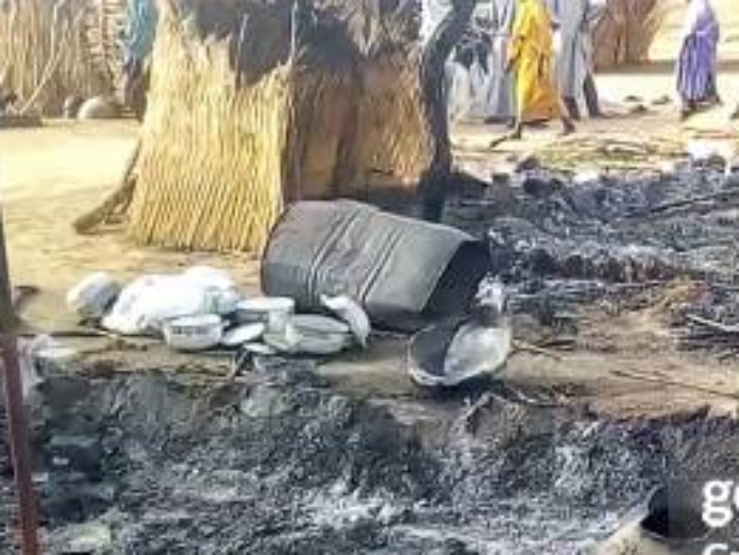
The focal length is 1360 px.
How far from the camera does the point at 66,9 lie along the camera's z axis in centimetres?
1552

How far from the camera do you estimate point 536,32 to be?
13043 millimetres

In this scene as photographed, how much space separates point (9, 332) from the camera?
306cm

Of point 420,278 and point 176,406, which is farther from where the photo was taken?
point 420,278

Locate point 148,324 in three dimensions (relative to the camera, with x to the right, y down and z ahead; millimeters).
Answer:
(-1033, 224, 6575)

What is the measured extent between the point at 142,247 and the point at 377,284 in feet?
9.14

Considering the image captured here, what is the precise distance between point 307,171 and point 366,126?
69 centimetres

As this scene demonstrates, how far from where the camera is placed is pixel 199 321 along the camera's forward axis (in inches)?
250

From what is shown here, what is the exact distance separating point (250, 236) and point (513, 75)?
5686 mm

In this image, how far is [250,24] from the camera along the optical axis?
8.67 meters

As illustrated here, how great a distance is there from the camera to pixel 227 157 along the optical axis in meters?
8.77

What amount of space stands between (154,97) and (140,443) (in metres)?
4.25

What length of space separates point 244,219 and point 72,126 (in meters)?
6.92

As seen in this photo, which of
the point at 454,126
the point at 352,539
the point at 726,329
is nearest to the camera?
the point at 352,539

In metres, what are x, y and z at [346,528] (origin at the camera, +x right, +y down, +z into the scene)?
(-0.07, 0.83, 4.51)

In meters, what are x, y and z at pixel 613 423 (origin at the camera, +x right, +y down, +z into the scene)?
(0.90, 0.54, 4.98)

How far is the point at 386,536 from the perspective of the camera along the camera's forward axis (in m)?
4.43

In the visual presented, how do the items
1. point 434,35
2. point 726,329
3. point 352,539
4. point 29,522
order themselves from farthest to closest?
1. point 434,35
2. point 726,329
3. point 352,539
4. point 29,522

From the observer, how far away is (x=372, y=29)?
9.08 metres

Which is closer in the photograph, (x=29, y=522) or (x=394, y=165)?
(x=29, y=522)

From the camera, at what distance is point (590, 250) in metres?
8.06

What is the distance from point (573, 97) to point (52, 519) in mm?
10696

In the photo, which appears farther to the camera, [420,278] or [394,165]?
[394,165]
